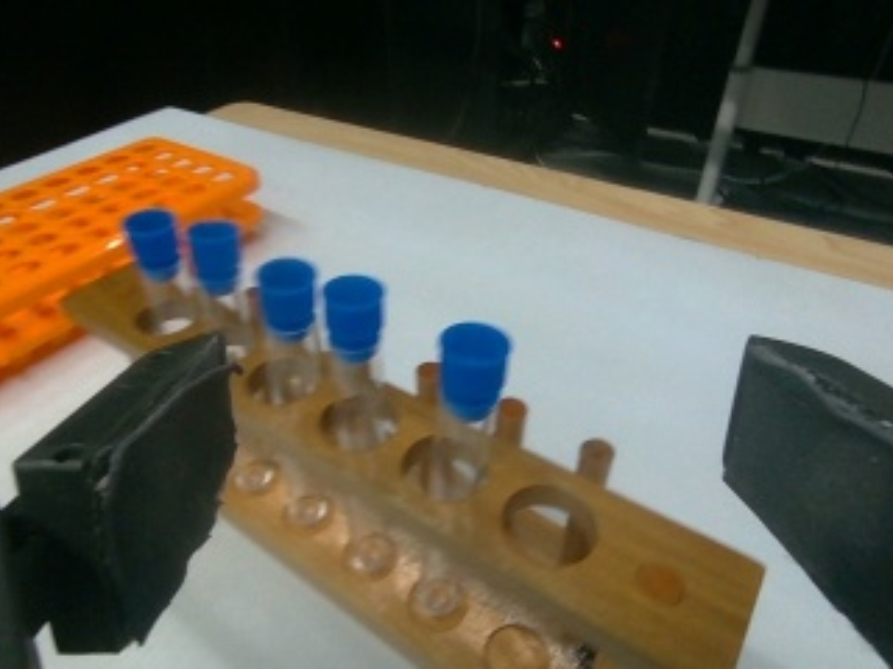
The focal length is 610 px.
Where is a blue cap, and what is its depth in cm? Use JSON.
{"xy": [473, 341], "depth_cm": 13.7}
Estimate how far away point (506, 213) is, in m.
0.444
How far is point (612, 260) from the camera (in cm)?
39.0
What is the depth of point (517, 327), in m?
0.339
